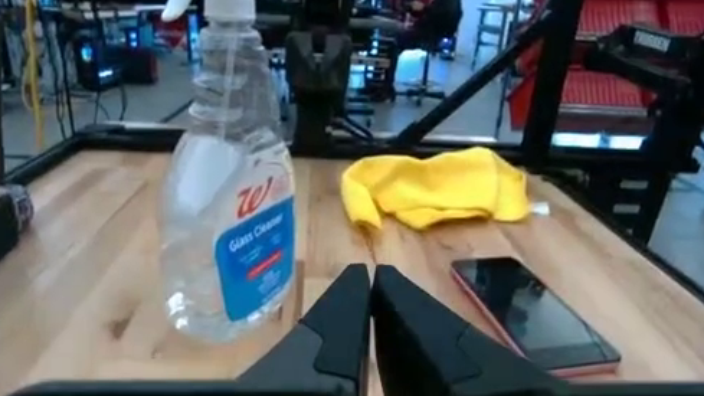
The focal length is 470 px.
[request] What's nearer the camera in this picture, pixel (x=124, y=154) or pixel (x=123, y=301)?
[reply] pixel (x=123, y=301)
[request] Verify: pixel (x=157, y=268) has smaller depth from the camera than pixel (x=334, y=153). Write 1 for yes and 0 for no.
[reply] 1
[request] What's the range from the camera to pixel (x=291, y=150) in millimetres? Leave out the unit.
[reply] 747
